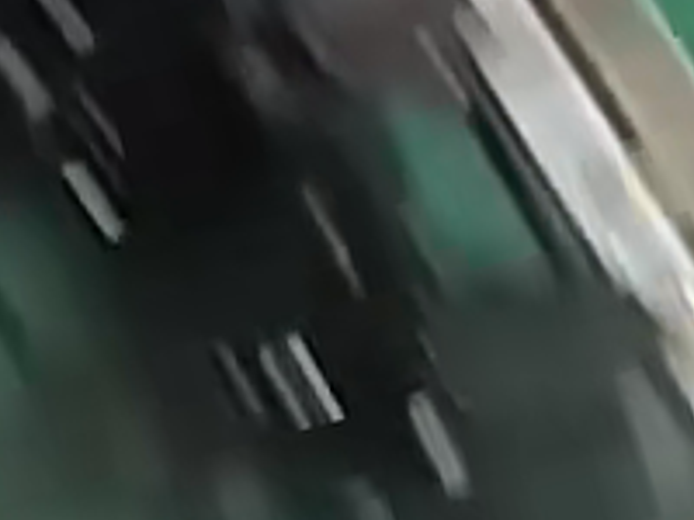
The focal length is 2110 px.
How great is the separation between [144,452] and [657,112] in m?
0.13

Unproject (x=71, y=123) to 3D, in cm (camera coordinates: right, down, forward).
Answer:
(-5.4, -2.7, 41.2)

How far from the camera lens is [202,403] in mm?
401

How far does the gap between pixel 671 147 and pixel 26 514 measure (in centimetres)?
15.0

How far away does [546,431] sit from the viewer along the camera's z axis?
1.314 ft

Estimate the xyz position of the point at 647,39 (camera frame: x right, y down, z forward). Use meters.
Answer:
(0.061, -0.045, 0.441)

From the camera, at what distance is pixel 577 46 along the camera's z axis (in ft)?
1.46

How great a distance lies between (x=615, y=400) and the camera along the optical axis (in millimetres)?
401

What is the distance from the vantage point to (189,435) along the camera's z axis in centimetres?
40.0

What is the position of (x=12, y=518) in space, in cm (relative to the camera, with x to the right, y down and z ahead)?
(-6.3, 4.9, 39.7)

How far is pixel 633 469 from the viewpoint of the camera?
400mm

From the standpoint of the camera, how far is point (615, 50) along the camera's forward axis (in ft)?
1.45

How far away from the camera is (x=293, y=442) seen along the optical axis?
0.40 metres

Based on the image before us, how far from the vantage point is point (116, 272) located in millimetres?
411
